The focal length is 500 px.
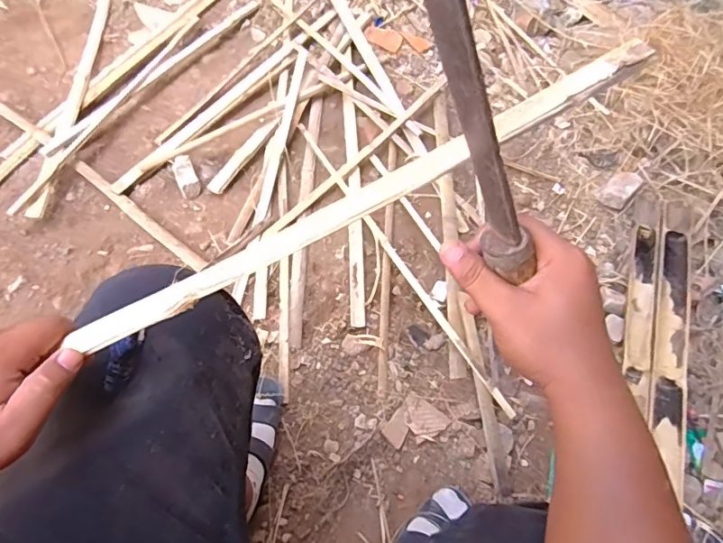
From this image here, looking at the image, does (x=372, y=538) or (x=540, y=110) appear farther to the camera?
(x=372, y=538)

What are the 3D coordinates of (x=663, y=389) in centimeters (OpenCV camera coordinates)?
(53.2, 20.8, 89.0)

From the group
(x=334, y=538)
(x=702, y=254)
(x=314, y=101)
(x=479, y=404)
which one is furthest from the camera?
(x=314, y=101)

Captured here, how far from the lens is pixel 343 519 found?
2.555 feet

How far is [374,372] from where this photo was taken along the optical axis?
899 mm

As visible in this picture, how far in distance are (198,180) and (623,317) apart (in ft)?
2.98

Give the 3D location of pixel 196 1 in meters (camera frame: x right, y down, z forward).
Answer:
(-0.465, -0.760, 1.419)

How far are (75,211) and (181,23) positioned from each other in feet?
2.05

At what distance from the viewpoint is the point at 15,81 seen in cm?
119.9

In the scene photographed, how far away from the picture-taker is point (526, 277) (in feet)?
1.06

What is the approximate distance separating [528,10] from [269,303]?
1.17 meters

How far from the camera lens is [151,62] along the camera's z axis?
4.100 feet

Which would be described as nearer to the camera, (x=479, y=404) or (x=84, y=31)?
(x=479, y=404)

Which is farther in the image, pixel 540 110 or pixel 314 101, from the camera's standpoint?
pixel 314 101

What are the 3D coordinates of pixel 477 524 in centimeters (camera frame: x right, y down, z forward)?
(9.5, 20.7, 41.2)

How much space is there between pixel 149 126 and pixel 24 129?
254 mm

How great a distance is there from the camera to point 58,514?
38.1 cm

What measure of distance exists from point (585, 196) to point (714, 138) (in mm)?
369

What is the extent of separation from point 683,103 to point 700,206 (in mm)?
279

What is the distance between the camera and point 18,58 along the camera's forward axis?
4.108 ft

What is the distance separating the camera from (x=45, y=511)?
38.3cm

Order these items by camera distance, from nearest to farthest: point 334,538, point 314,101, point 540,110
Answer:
point 540,110
point 334,538
point 314,101

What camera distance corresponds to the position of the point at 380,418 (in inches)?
33.45
